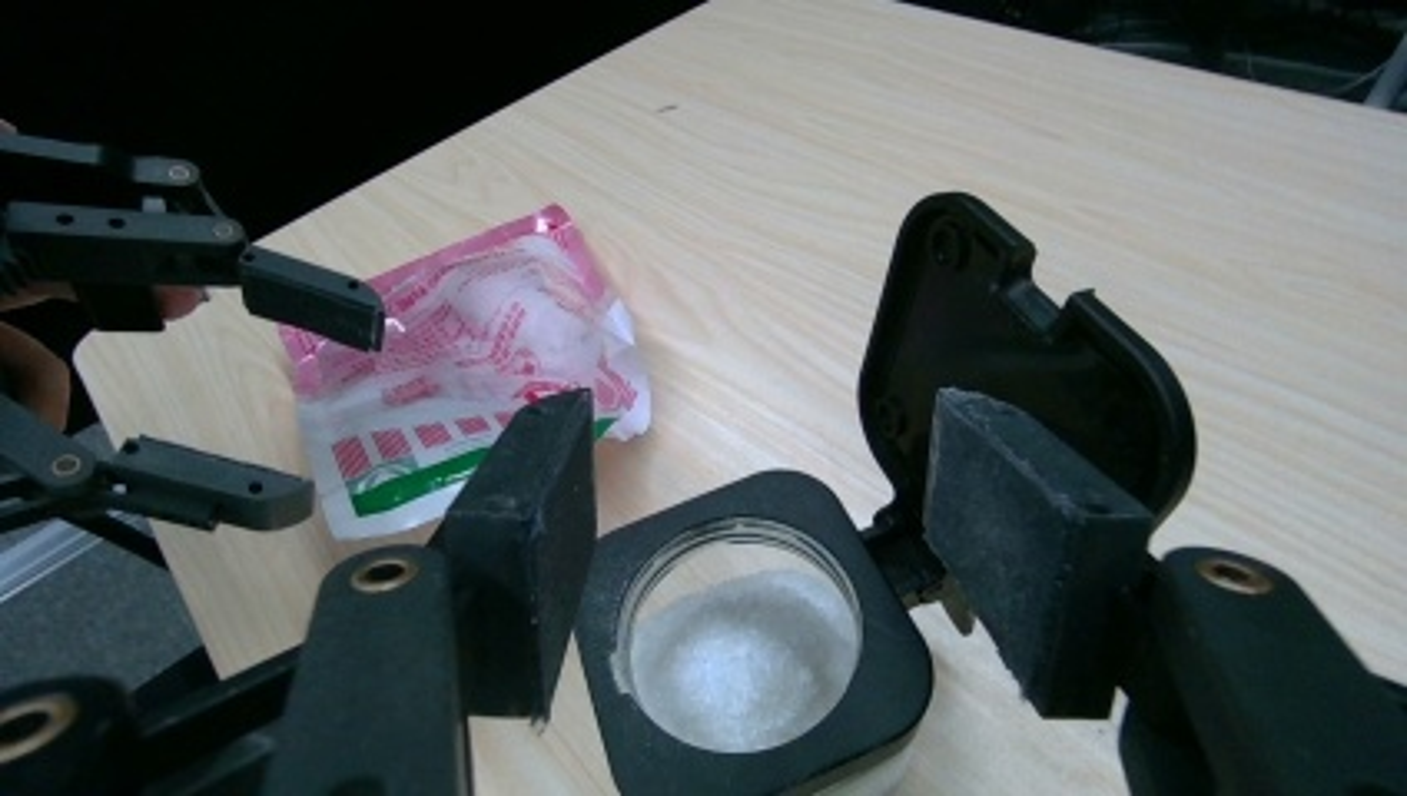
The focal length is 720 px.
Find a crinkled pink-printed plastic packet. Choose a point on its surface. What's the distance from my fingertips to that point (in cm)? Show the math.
Where the fingertips would meet: pixel (759, 439), depth ≈ 11.2 cm
Crinkled pink-printed plastic packet: pixel (509, 330), depth ≈ 29.7 cm
Ahead = object depth - fingertip depth = 29.7 - 11.2 = 18.5 cm
Right of the fingertips ≈ -8.8 cm
Down from the fingertips ≈ -3.4 cm
Total distance = √(ahead² + right² + down²) = √(18.5² + (-8.8)² + (-3.4)²) = 20.8 cm
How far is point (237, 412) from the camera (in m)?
0.36
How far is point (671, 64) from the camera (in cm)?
54.4
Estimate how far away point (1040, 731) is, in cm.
21.8
